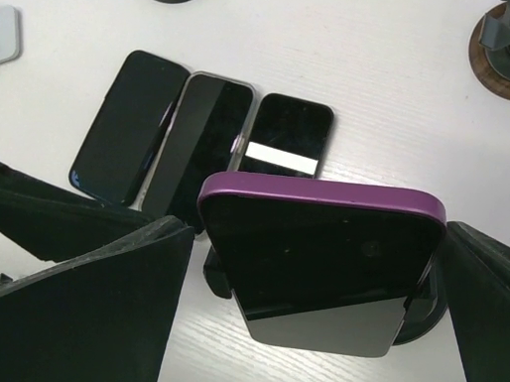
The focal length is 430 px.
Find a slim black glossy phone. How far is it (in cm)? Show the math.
Location: (292, 127)
Endpoints: (252, 129), (323, 150)
Size in the image = √((323 − 252)² + (150 − 129)²) = 74 px
Physical size ≈ 6.9 cm
Distance from the camera = focal length × physical size / size in the image = 430 × 6.9 / 74 = 40.1 cm
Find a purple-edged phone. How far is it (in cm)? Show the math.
Location: (326, 244)
Endpoints: (217, 254), (424, 277)
Size in the image = √((424 − 217)² + (277 − 254)²) = 208 px
Physical size ≈ 6.9 cm
Distance from the camera = focal length × physical size / size in the image = 430 × 6.9 / 208 = 14.3 cm
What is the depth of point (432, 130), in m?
0.368
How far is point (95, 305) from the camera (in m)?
0.087
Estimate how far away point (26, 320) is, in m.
0.067
